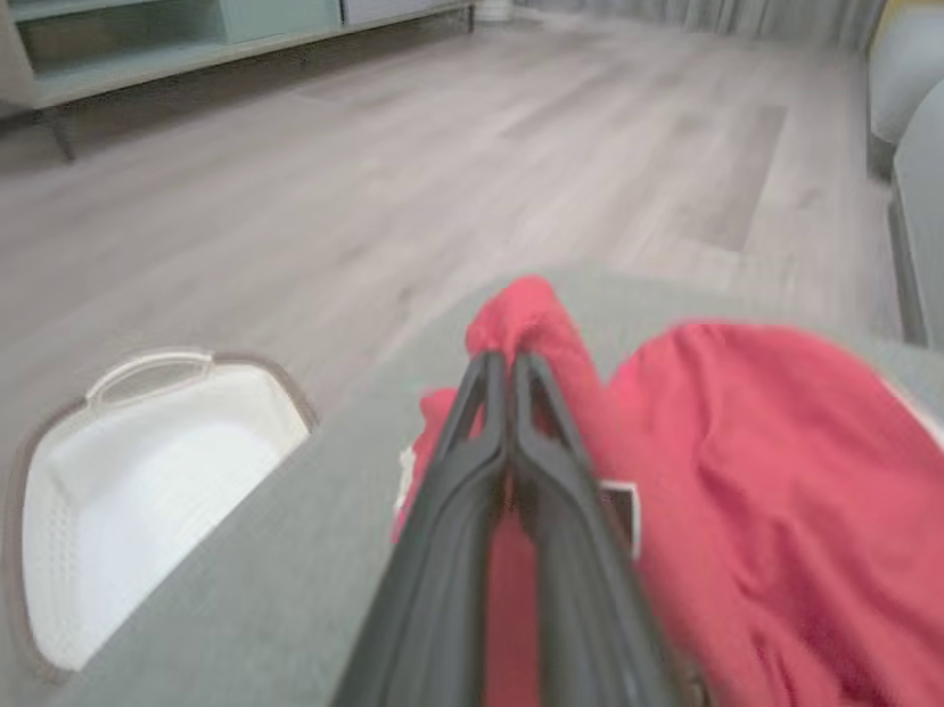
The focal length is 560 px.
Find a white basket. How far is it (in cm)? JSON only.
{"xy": [141, 479], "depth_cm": 53.9}
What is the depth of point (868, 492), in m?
0.20
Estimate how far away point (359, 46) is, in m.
2.38
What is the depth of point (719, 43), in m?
2.80
